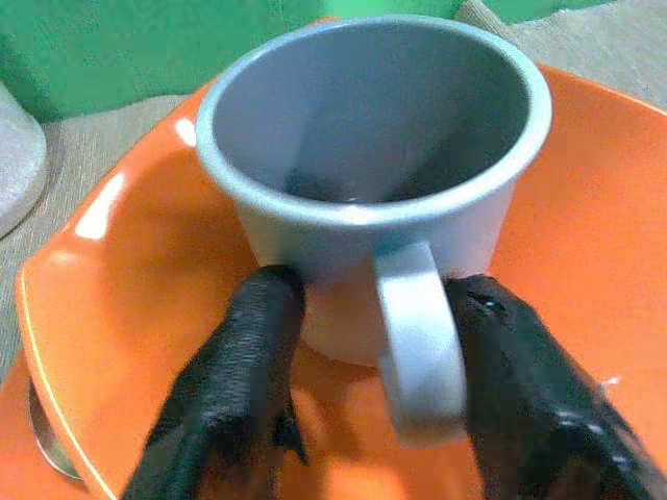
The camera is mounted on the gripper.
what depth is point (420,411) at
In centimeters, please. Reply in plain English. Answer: In camera coordinates, point (420,411) has a depth of 7.2 cm.
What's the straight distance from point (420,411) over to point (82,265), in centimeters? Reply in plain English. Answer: A string stretched from point (420,411) to point (82,265) would measure 10.7 cm.
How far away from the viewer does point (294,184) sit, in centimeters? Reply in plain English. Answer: Point (294,184) lies at roughly 14.8 cm from the camera.
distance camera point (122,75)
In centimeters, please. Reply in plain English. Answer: Point (122,75) lies at roughly 23.8 cm from the camera.
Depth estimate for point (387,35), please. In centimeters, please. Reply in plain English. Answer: Point (387,35) lies at roughly 11.7 cm from the camera.
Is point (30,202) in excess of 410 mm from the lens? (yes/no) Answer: no
